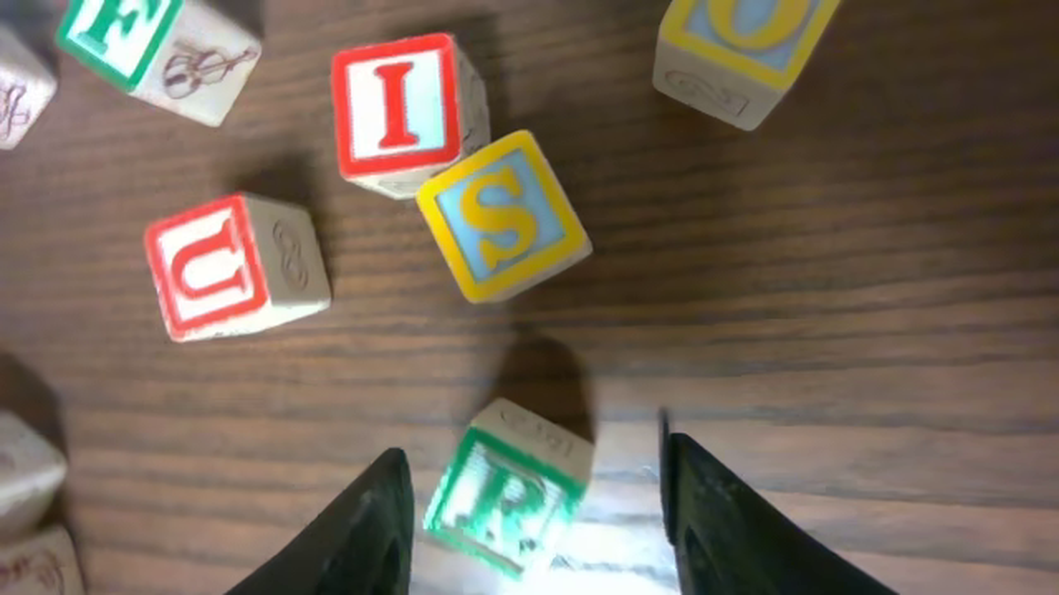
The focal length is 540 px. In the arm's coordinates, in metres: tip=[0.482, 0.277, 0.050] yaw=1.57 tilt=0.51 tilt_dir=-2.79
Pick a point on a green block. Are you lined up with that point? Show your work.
Green block: pixel (508, 495)
Where the gripper would land: (546, 454)
Offset right in the picture ≈ -0.007 m
Offset up in the picture ≈ -0.009 m
Picture right, in the arm's axes = (cos(yaw), sin(yaw)) = (cos(1.57), sin(1.57)) = (0.001, 1.000)
Picture up, in the arm's axes = (-sin(yaw), cos(yaw)) = (-1.000, 0.001)
Move = offset right × picture right + offset up × picture up = -0.007 × (0.001, 1.000) + (-0.009) × (-1.000, 0.001) = (0.009, -0.007) m
New position = tip + move = (0.482, 0.277) + (0.009, -0.007) = (0.491, 0.270) m
Distance to move = √(0.009² + (-0.007)²) = 0.011 m
Lined up (within 0.02 m)? 0.011 < 0.02, so yes
